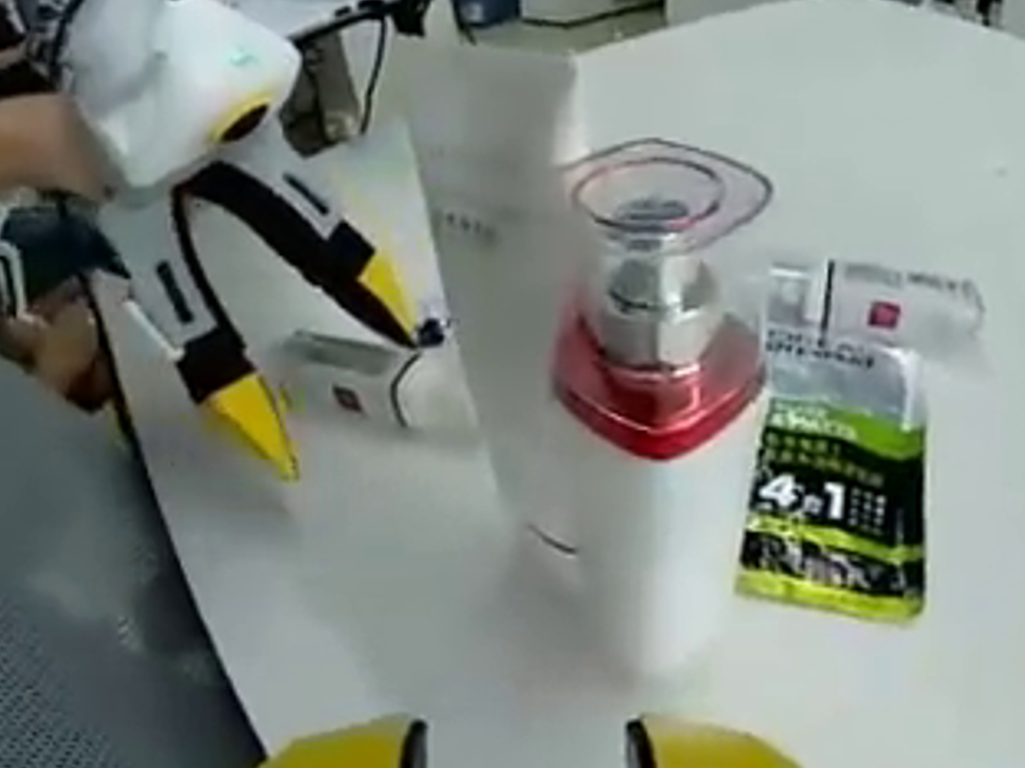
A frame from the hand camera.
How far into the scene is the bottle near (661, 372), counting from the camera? 0.128 m.
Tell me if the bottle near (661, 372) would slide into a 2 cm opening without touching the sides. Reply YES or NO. NO.
